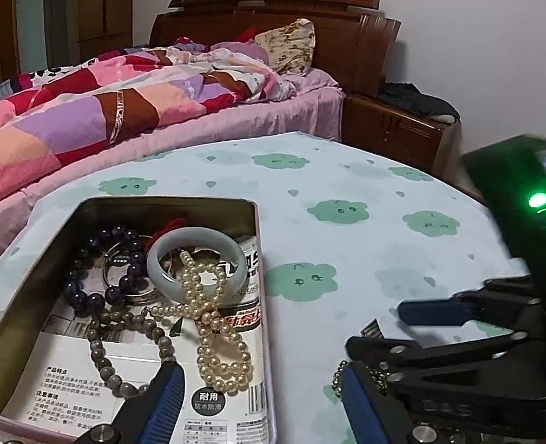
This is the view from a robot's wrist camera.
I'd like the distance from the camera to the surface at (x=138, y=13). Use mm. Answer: From the lens, the surface at (x=138, y=13) is about 2788 millimetres away.
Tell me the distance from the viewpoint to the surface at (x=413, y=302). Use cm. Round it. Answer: Looking through the camera, the surface at (x=413, y=302) is about 21 centimetres away.
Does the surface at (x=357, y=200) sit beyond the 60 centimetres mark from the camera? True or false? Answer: false
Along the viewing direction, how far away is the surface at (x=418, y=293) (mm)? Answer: The surface at (x=418, y=293) appears at a camera distance of 252 millimetres.
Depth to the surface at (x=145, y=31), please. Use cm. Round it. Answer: The range from the camera to the surface at (x=145, y=31) is 284 centimetres.
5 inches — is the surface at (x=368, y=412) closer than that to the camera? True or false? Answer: true
